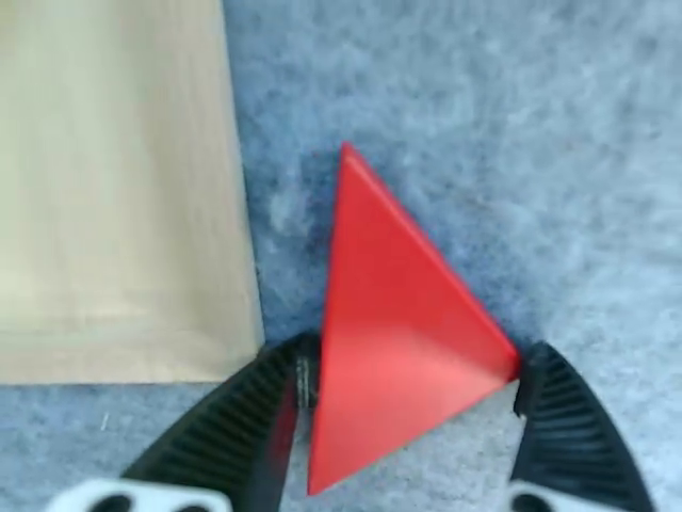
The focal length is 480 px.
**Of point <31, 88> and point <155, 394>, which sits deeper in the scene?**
Point <155, 394>

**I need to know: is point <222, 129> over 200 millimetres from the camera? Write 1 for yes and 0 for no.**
0

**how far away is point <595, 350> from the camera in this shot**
118 millimetres

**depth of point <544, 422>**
90 millimetres

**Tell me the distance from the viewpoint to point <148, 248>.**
104 millimetres

